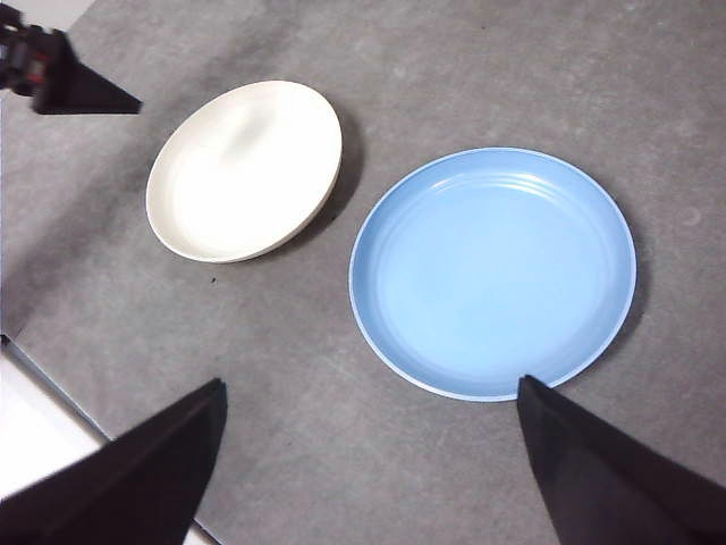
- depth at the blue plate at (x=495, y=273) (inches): 15.1
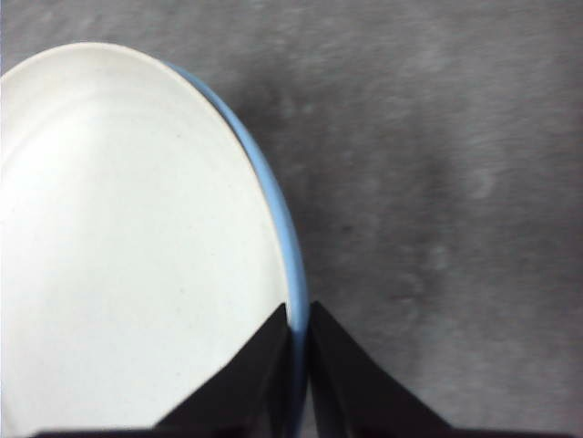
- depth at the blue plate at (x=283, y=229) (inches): 4.5
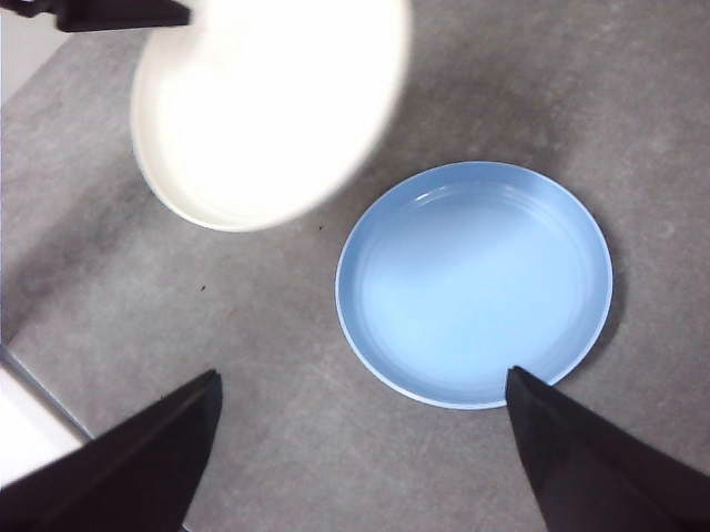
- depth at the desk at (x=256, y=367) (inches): 16.1
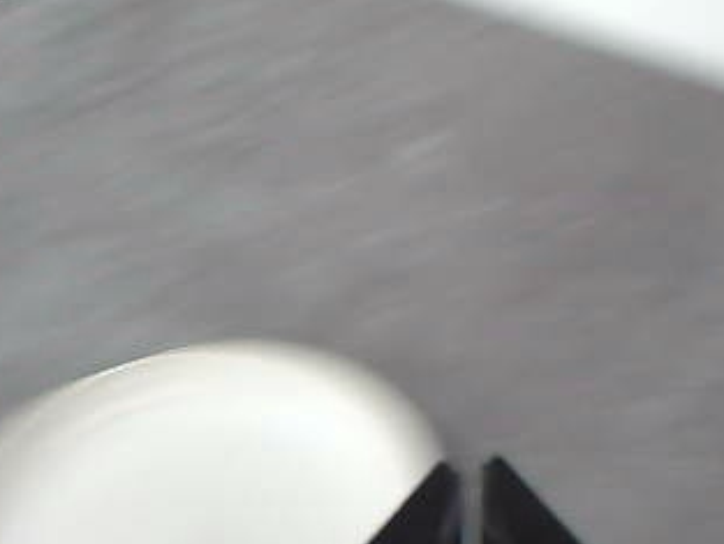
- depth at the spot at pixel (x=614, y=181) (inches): 25.6
